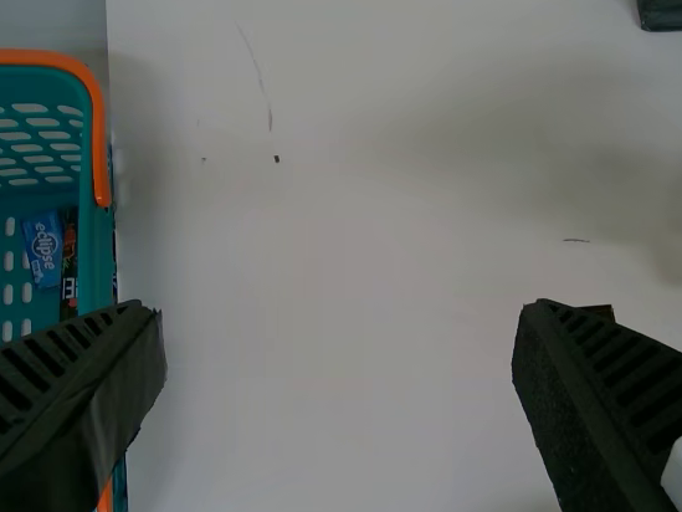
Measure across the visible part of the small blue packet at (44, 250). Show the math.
Real size ≈ 3.8 cm
Endpoints: (27, 254), (63, 246)
Size in pixels = sqrt((63 - 27)^2 + (254 - 246)^2) = 37 px
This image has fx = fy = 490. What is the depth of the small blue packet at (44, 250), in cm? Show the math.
Depth = focal length * real size / size in pixels = 490 * 3.8 / 37 = 50.3 cm
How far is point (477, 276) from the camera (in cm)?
39.1
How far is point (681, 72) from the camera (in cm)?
45.4
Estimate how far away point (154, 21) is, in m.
0.409
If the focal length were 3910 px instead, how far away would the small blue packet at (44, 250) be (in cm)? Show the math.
Depth = focal length * real size / size in pixels = 3910 * 3.8 / 37 = 401.6 cm
